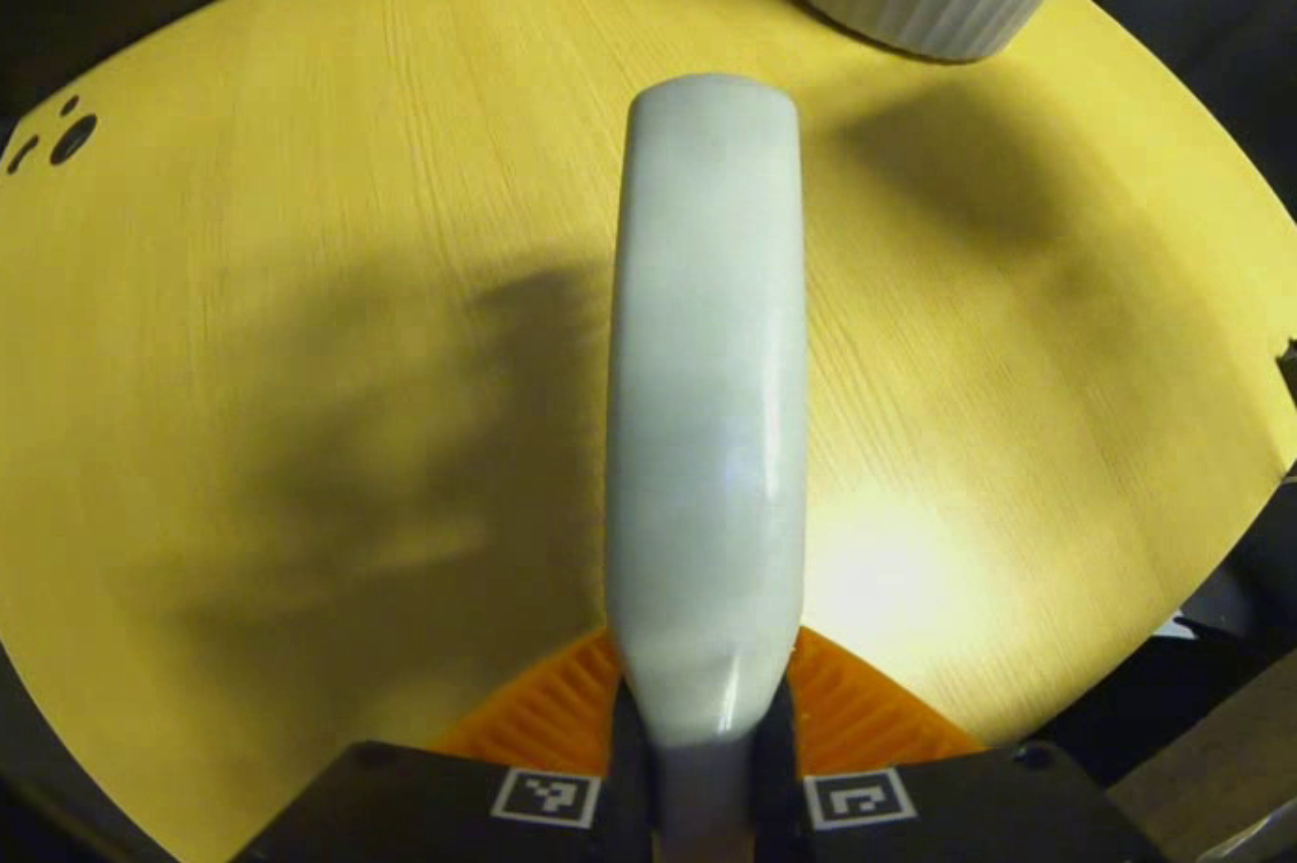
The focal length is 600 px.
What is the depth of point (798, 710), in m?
0.10
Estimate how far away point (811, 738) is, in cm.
8.7
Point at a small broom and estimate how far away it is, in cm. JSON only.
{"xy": [704, 381], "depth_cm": 10.6}
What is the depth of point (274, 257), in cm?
22.6
